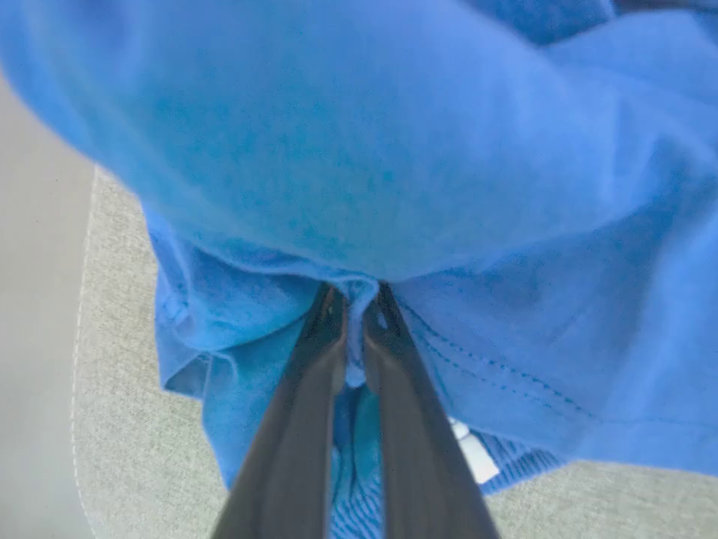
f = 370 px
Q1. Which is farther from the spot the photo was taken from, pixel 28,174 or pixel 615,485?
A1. Pixel 28,174

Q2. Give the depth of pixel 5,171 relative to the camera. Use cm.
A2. 53.7 centimeters

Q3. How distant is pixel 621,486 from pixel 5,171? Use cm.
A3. 81.1 centimeters

